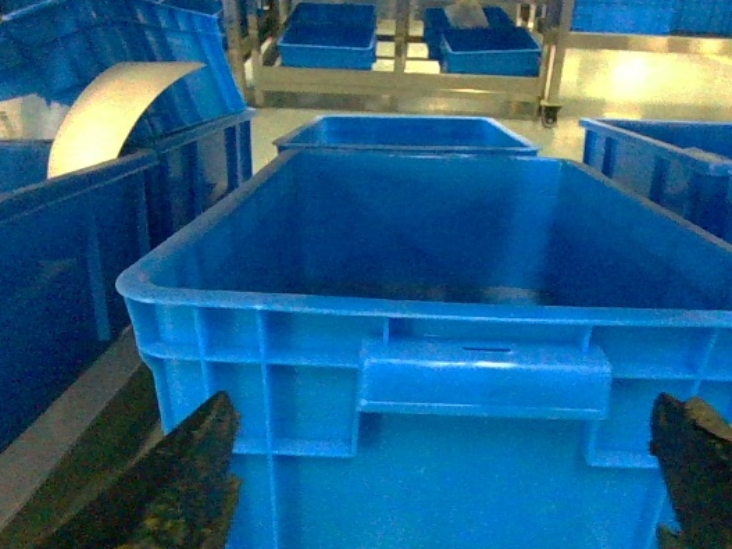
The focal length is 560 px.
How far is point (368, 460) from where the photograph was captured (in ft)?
0.85

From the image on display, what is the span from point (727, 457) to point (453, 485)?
0.656 ft

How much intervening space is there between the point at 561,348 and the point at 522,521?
102 millimetres

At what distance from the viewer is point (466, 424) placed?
24.7cm

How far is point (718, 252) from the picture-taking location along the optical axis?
31.0 cm

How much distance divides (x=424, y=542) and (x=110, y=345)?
0.37 metres

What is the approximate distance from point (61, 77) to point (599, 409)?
654 millimetres

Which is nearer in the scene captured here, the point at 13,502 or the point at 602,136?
the point at 13,502

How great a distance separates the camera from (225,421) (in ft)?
0.32

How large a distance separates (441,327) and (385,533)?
0.12 meters

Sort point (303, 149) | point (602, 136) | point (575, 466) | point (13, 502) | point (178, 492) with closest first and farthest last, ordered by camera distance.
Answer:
1. point (178, 492)
2. point (575, 466)
3. point (13, 502)
4. point (303, 149)
5. point (602, 136)

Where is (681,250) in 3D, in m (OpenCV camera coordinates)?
(0.202, -0.015, 0.349)

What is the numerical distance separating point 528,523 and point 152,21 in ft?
2.33

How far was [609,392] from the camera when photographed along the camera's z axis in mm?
217

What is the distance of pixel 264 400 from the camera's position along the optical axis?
9.53 inches

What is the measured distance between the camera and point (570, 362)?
0.716ft

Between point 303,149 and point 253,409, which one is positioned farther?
point 303,149

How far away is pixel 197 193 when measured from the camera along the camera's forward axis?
765 mm

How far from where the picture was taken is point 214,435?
9.0 cm

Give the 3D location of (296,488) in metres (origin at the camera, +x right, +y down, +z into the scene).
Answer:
(-0.033, 0.103, 0.267)

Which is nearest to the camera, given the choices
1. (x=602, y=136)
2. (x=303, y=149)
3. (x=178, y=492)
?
(x=178, y=492)

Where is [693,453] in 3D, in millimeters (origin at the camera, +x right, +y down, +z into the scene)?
(51, 28, 84)
